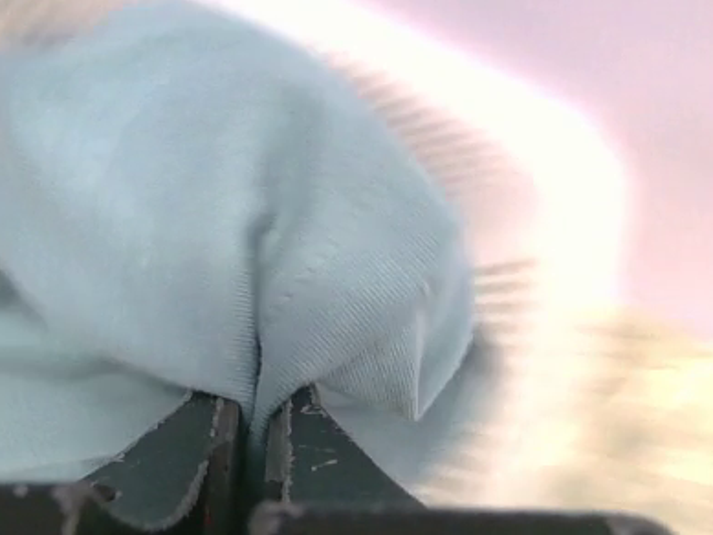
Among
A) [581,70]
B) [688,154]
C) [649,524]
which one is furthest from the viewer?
[688,154]

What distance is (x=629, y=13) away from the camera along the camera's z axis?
0.821 feet

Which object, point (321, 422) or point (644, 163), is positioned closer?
point (321, 422)

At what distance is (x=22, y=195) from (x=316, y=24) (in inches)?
6.55

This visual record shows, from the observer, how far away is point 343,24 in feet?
0.992

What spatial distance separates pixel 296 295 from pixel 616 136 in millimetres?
224

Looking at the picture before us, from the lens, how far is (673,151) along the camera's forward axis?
0.307m

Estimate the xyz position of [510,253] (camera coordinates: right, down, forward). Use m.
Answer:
(0.070, -0.006, 0.338)

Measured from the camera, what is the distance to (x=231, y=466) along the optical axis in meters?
0.087

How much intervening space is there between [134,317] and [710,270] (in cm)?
32.0

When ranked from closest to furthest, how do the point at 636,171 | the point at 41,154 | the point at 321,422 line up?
the point at 321,422
the point at 41,154
the point at 636,171

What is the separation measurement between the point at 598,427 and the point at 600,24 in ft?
0.773

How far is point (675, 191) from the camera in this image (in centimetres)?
33.0

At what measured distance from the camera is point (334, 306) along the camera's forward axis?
0.131 metres

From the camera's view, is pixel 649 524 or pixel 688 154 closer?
pixel 649 524

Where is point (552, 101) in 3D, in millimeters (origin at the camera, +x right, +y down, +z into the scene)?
(81, -69, 306)

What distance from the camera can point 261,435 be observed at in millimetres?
97

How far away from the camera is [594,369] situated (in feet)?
1.371

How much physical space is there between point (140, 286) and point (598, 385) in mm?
328

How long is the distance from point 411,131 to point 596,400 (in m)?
0.194

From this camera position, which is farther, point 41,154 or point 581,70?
point 581,70

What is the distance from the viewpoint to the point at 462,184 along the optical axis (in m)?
0.351

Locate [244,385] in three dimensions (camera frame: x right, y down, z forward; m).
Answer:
(-0.018, 0.019, 0.117)
